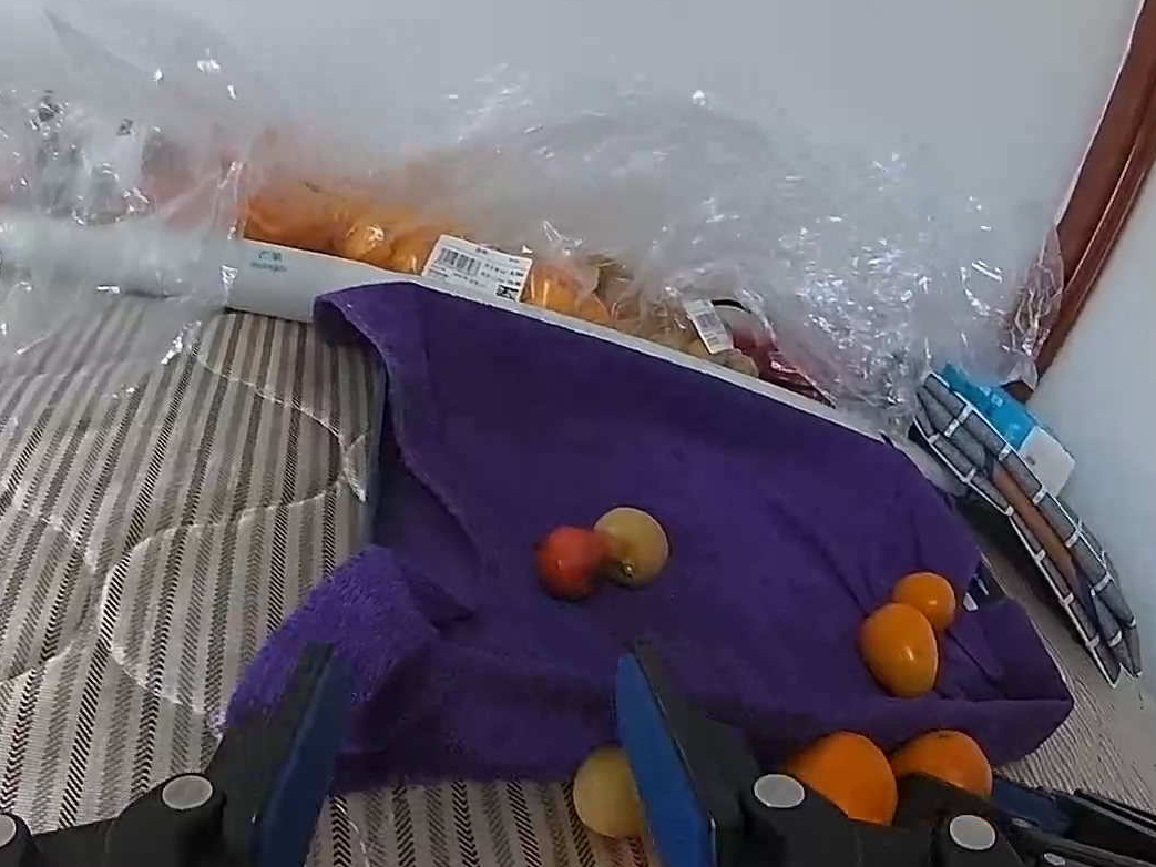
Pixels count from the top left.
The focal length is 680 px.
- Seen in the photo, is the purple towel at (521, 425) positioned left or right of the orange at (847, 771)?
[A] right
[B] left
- [B] left
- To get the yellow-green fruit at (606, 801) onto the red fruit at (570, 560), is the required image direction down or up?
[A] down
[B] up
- [B] up
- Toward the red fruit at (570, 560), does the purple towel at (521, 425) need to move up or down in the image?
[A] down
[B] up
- [A] down
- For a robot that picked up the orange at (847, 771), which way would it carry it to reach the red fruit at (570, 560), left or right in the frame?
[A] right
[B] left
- [B] left
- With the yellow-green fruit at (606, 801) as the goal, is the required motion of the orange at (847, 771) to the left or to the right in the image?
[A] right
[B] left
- [B] left
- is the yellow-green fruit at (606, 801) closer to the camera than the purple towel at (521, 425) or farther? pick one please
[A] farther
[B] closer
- [B] closer
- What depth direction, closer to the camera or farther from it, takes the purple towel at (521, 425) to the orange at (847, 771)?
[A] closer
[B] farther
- [A] closer
